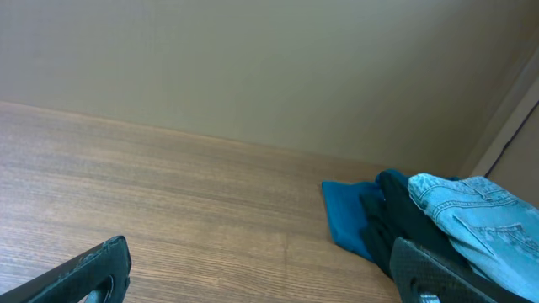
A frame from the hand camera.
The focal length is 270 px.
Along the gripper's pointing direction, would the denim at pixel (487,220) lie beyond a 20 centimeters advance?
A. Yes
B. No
A
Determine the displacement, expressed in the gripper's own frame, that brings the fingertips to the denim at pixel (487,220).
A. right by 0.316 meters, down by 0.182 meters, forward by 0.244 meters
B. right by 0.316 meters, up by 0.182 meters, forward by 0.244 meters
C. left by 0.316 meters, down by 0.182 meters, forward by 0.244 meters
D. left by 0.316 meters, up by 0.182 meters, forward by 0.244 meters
A
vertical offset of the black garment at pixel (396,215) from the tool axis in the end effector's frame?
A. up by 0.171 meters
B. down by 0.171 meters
B
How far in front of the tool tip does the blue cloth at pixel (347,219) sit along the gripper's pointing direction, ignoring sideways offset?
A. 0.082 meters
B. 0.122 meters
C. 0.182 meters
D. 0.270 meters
D
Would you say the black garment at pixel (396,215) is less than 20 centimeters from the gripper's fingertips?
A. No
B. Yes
A
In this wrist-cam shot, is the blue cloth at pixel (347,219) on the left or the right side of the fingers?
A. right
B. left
A
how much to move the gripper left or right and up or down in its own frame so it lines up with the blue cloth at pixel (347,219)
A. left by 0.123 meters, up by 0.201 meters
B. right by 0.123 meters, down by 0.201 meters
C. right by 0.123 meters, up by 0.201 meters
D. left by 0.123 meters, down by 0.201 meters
B
